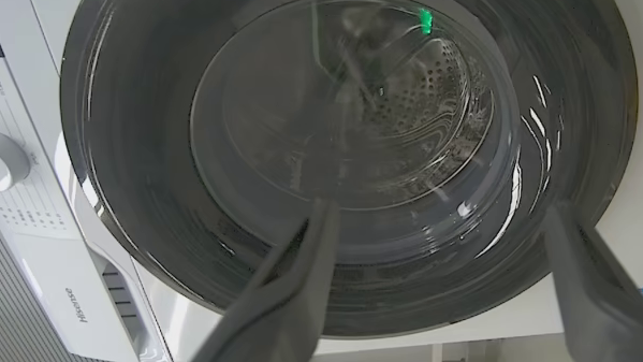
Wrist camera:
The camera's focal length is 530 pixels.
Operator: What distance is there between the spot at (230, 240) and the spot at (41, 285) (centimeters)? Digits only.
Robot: 20.8
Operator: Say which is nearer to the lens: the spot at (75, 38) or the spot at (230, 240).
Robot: spot at (75, 38)
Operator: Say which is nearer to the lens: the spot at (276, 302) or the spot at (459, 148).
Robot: spot at (276, 302)
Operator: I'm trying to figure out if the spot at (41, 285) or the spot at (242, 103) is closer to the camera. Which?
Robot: spot at (242, 103)
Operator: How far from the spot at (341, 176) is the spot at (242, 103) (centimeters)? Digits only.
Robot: 12.5
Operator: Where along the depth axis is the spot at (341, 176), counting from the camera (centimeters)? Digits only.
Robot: 54.4
